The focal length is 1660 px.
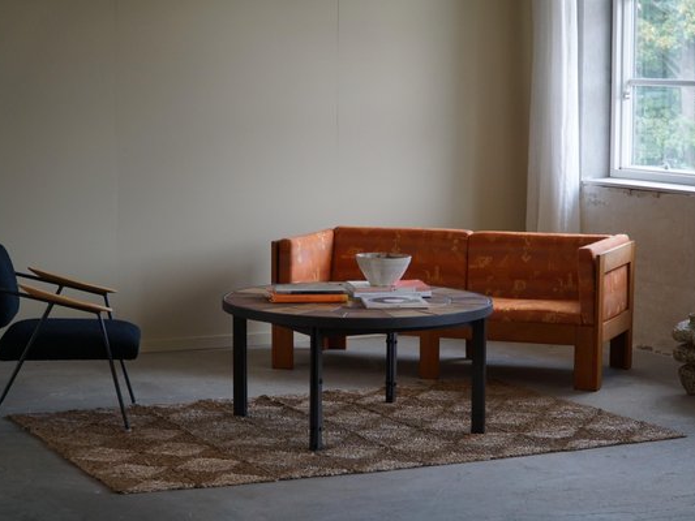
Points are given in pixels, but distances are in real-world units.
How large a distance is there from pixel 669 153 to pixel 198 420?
376 centimetres

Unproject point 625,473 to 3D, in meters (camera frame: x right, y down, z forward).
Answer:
(1.07, 0.82, 6.38)

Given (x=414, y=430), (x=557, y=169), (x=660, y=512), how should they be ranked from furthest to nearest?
(x=557, y=169) > (x=414, y=430) > (x=660, y=512)

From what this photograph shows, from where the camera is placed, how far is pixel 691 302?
29.9ft

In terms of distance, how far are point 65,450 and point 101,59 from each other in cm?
312

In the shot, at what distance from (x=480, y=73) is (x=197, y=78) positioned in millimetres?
1942

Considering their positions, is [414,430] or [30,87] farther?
[30,87]

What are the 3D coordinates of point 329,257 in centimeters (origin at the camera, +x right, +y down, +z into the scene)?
(-10, -2, 935)

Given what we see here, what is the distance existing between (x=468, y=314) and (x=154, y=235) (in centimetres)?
301

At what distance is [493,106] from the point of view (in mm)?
10470

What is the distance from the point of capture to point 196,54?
9441 millimetres

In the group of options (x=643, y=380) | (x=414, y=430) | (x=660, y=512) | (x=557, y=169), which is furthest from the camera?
(x=557, y=169)

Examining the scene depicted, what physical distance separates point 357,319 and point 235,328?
954 millimetres

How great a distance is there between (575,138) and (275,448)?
4002 millimetres

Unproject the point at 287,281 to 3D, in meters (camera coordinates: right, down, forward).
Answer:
(-0.32, 0.11, 8.76)

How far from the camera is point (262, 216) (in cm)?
975

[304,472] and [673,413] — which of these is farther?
[673,413]

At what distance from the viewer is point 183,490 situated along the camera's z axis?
6.05 metres

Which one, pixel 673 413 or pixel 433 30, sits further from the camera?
pixel 433 30

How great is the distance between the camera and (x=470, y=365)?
8.95 metres

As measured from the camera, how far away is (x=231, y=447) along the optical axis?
677 cm

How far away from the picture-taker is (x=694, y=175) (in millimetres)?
9434

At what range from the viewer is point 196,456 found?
6591 mm
